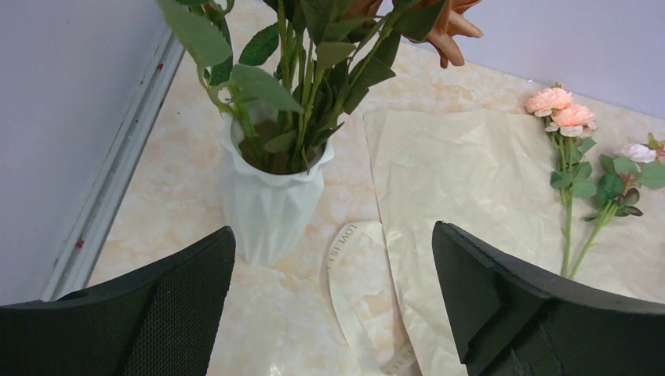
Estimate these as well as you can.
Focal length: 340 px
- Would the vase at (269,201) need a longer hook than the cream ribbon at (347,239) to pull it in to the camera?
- No
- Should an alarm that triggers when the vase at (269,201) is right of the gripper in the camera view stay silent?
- Yes
